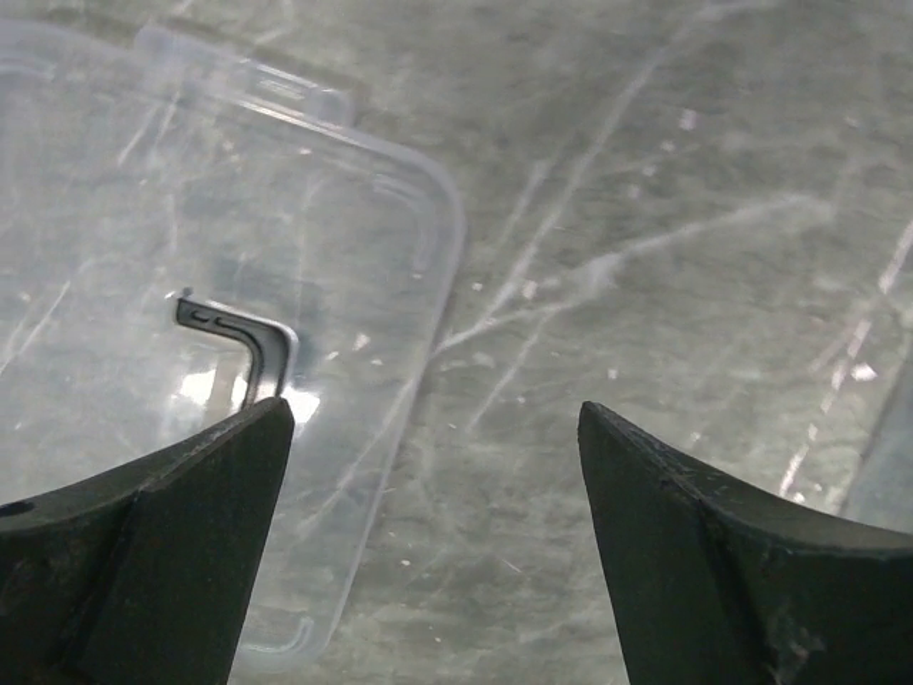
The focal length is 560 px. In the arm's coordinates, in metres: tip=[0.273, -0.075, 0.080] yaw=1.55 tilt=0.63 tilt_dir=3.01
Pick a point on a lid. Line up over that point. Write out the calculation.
Lid: pixel (217, 249)
Going straight down, the gripper lands at: (447, 350)
Gap right in the image ≈ -0.084 m
Gap up in the image ≈ 0.040 m
Image right, in the arm's axes = (cos(yaw), sin(yaw)) = (cos(1.55), sin(1.55)) = (0.021, 1.000)
Image up, in the arm's axes = (-sin(yaw), cos(yaw)) = (-1.000, 0.021)
Move = gap right * image right + gap up * image up = -0.084 * (0.021, 1.000) + 0.040 * (-1.000, 0.021) = (-0.042, -0.083) m
Target = tip + move = (0.273, -0.075) + (-0.042, -0.083) = (0.231, -0.158) m
Distance to move = sqrt((-0.042)^2 + (-0.083)^2) = 0.093 m
Lined up before moving (within 0.02 m)? 0.093 >= 0.02, so no
